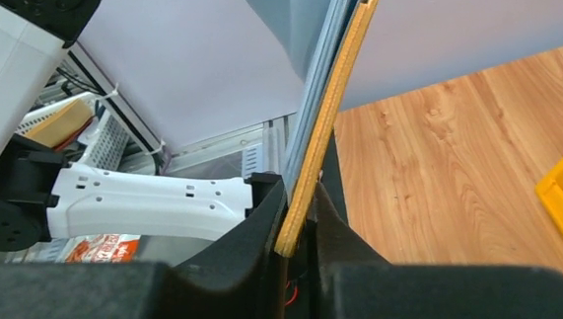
the spot at pixel (168, 54) distance to camera (centimetres): 69.6
farther from viewpoint the spot at pixel (246, 84) vs the spot at pixel (68, 27): spot at pixel (246, 84)
the spot at pixel (28, 202) range from camera (centimetres): 39.8
